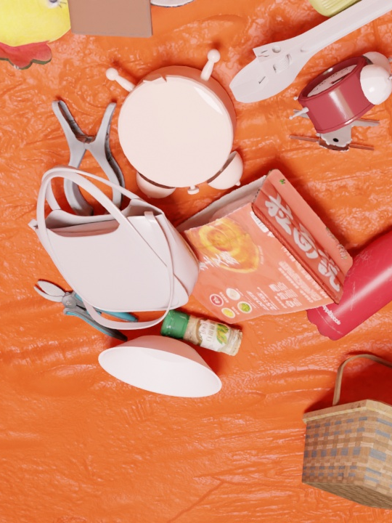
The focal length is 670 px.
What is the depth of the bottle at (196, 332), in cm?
92.3
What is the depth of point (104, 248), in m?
0.754
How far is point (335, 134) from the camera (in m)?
0.732
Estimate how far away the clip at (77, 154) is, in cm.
81.2
